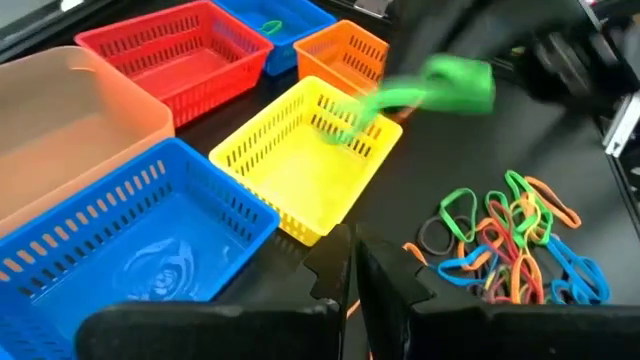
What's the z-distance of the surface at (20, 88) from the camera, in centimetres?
25.3 centimetres or so.
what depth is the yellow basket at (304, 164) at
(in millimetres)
It's about 335 millimetres away.
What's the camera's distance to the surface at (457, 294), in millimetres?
Roughly 62 millimetres from the viewpoint.
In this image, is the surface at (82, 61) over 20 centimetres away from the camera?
Yes
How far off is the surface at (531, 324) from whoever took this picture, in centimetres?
About 3.5 centimetres.
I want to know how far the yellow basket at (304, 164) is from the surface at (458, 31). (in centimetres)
Somewhere around 21.9 centimetres.
